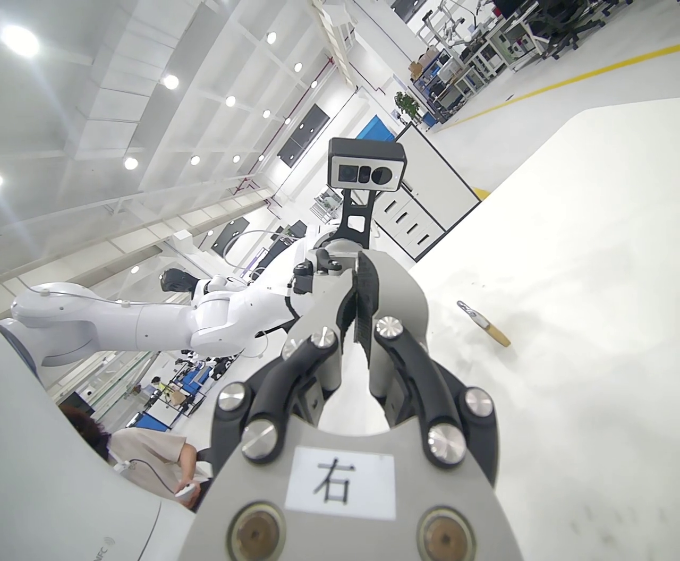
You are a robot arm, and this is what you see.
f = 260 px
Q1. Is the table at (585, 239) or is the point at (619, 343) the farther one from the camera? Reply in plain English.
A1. Between the table at (585, 239) and the point at (619, 343), the object deeper in the scene is the table at (585, 239).

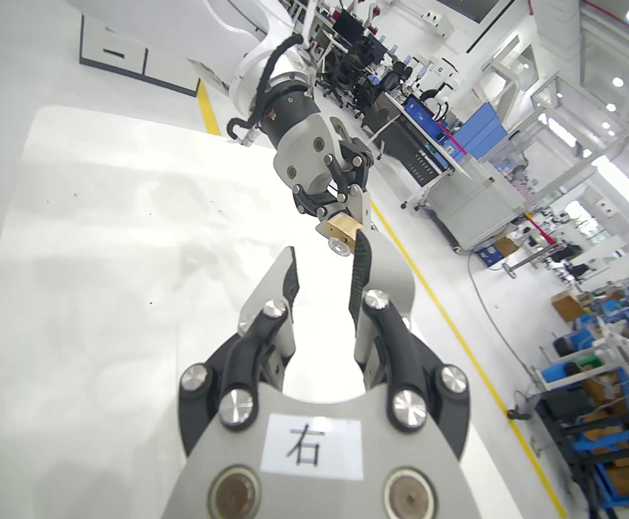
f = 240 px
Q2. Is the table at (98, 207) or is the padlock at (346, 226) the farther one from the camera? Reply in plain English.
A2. Between the table at (98, 207) and the padlock at (346, 226), the object deeper in the scene is the table.

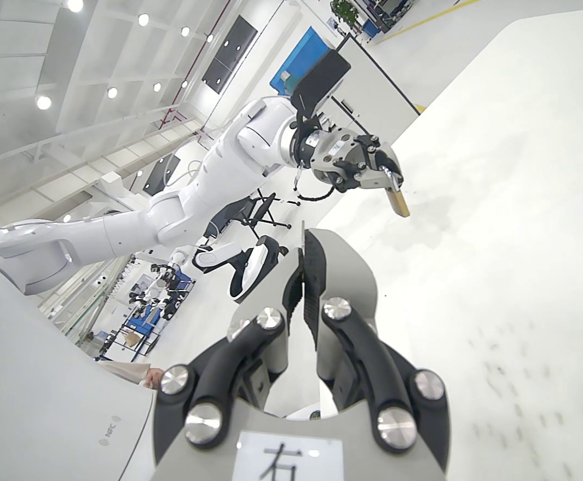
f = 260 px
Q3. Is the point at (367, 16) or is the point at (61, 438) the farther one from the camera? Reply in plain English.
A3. Between the point at (367, 16) and the point at (61, 438), the object deeper in the scene is the point at (367, 16).

